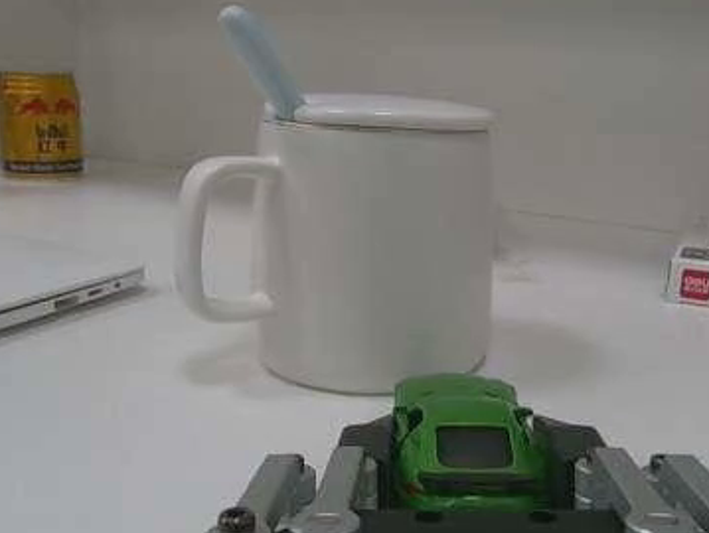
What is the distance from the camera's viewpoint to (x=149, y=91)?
30.57 inches

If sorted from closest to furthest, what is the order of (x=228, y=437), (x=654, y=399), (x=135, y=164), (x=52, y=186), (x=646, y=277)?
(x=228, y=437) < (x=654, y=399) < (x=646, y=277) < (x=52, y=186) < (x=135, y=164)

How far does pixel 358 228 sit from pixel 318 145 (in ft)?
0.096

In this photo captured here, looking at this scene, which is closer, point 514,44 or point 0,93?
point 514,44

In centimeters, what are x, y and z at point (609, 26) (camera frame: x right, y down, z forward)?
(18.2, -17.1, 53.3)

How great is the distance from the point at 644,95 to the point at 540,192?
10.6 cm

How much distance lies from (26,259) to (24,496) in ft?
0.646

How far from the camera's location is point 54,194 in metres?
0.617

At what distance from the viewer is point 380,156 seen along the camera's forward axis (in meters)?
0.244

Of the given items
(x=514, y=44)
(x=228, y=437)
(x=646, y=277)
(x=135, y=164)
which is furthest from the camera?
(x=135, y=164)

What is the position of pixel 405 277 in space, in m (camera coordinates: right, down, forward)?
(0.017, 0.004, 0.255)

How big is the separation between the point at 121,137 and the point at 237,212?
0.961ft

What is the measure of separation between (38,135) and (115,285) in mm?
360

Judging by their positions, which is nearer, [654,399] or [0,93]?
[654,399]

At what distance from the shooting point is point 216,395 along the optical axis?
264 mm

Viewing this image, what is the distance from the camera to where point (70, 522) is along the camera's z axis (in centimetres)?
19.3

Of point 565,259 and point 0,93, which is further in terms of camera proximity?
point 0,93

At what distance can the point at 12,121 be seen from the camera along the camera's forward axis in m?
0.657

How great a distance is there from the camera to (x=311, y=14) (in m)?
0.660

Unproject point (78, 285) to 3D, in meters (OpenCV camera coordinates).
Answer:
(-0.117, 0.008, 0.340)

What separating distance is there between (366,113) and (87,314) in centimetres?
16.8

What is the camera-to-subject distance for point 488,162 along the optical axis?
26.8cm

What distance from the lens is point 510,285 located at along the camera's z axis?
40.2cm
